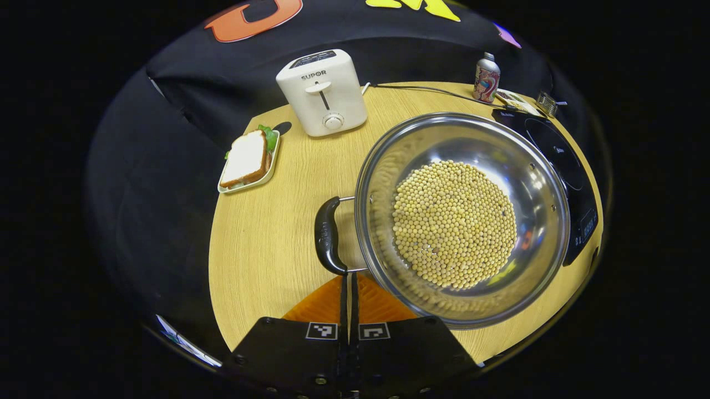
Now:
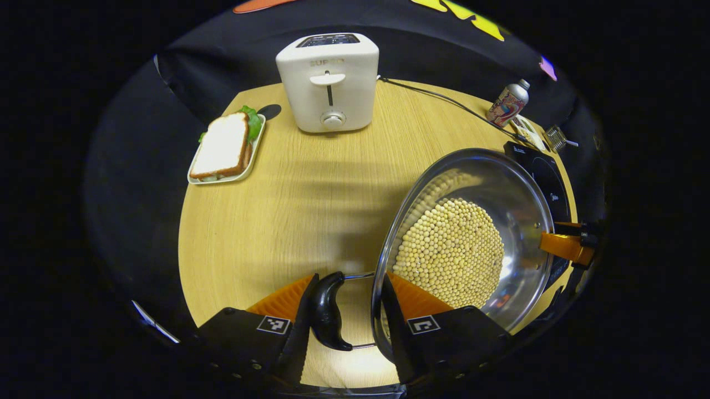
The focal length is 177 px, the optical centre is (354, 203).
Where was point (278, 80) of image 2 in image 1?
[284, 98]
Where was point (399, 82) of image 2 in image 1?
[387, 84]
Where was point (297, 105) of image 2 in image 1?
[302, 115]
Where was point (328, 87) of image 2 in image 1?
[321, 94]
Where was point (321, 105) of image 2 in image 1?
[320, 111]
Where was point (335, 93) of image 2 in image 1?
[329, 99]
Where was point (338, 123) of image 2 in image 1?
[338, 122]
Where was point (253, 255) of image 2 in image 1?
[277, 242]
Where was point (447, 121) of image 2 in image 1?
[437, 107]
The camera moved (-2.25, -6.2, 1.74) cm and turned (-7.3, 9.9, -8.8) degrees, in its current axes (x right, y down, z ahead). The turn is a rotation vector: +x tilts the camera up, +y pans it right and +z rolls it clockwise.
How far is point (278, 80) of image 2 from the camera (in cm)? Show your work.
Same point in image 1: (284, 98)
Lens distortion: too large to triangulate
Estimated depth ≈ 32.9 cm
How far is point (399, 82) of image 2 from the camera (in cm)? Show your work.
Same point in image 1: (387, 84)
Lens distortion: too large to triangulate
Estimated depth ≈ 33.0 cm
